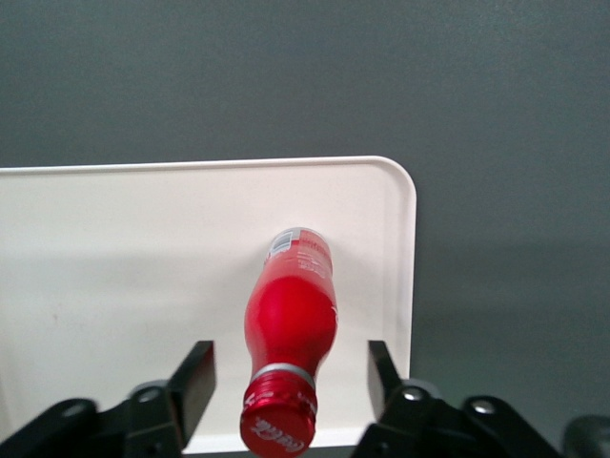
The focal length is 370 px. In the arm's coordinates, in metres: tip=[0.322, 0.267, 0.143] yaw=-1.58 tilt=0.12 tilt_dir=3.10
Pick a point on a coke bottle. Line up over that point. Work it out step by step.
Coke bottle: at (291, 329)
Where the gripper would land: (286, 355)
Gap right in the picture ~ 0.003 m
Gap up in the picture ~ 0.010 m
Picture right, in the arm's axes = (cos(yaw), sin(yaw)) = (cos(-1.58), sin(-1.58)) = (-0.009, -1.000)
Picture up, in the arm's axes = (-sin(yaw), cos(yaw)) = (1.000, -0.009)
Move = gap right * picture right + gap up * picture up = 0.003 * (-0.009, -1.000) + 0.010 * (1.000, -0.009) = (0.010, -0.003) m
Target = tip + move = (0.322, 0.267) + (0.010, -0.003) = (0.332, 0.264) m
Distance to move = sqrt(0.010**2 + (-0.003)**2) = 0.010 m
Lined up before the move (within 0.02 m)? 0.010 < 0.02, so yes
